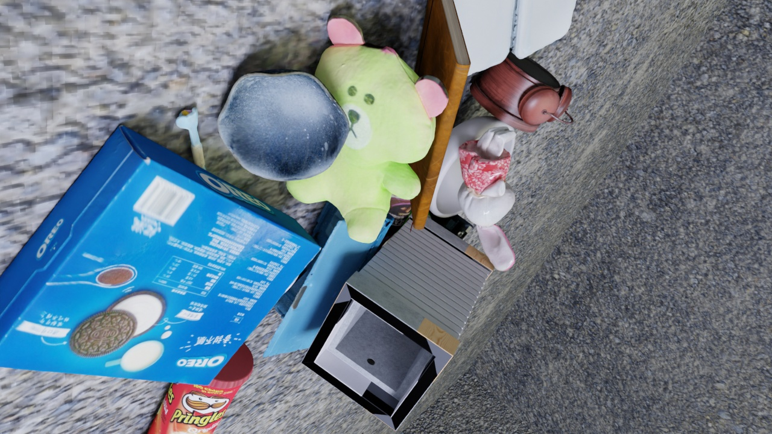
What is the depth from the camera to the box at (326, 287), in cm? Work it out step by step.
Edge pixels: (342, 218), (264, 356)
Physical size across the line of sight ≈ 20.7 cm
Size in pixels = sqrt((342 - 264)^2 + (356 - 218)^2) = 159 px
Focal length ≈ 550 px
Depth = focal length * physical size / size in pixels = 550 * 20.7 / 159 = 71.6 cm
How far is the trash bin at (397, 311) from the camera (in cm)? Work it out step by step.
Edge pixels: (459, 237), (345, 393)
Physical size across the line of sight ≈ 26.1 cm
Size in pixels = sqrt((459 - 345)^2 + (393 - 237)^2) = 193 px
Depth = focal length * physical size / size in pixels = 550 * 26.1 / 193 = 74.4 cm
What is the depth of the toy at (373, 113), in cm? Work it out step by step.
Edge pixels: (402, 59), (348, 235)
Physical size across the line of sight ≈ 18.7 cm
Size in pixels = sqrt((402 - 348)^2 + (235 - 59)^2) = 184 px
Depth = focal length * physical size / size in pixels = 550 * 18.7 / 184 = 55.9 cm
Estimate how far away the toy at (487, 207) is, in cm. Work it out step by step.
Edge pixels: (498, 126), (497, 270)
Physical size across the line of sight ≈ 20.1 cm
Size in pixels = sqrt((498 - 497)^2 + (270 - 126)^2) = 144 px
Depth = focal length * physical size / size in pixels = 550 * 20.1 / 144 = 76.8 cm
